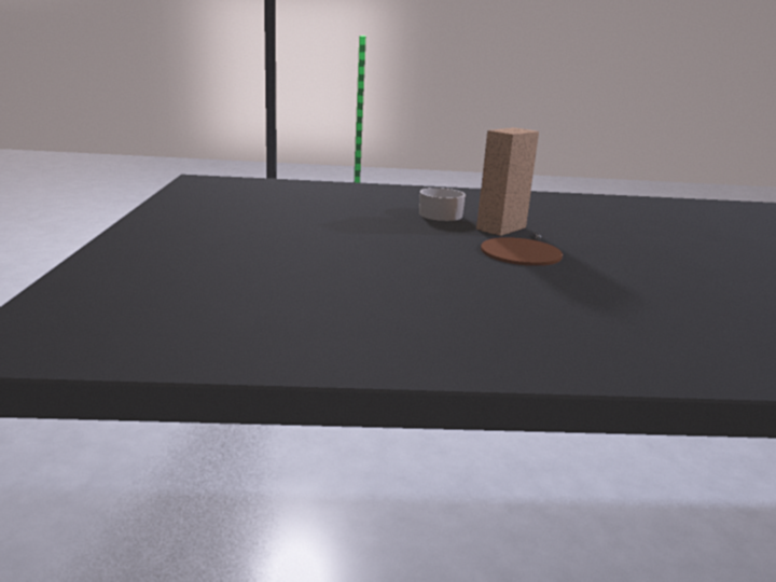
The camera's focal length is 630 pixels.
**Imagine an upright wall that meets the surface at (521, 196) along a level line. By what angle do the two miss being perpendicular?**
90 deg.

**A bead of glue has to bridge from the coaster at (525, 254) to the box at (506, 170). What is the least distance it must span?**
2.0 cm.

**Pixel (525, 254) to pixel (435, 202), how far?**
17.0 cm.

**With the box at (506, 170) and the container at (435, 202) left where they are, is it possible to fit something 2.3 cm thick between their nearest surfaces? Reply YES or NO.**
YES.

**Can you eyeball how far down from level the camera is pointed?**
21 deg.

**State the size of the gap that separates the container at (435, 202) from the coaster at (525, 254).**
9.6 cm.

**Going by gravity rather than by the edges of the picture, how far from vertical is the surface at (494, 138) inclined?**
1 deg.

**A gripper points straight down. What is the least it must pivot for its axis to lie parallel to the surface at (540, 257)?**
89 deg.

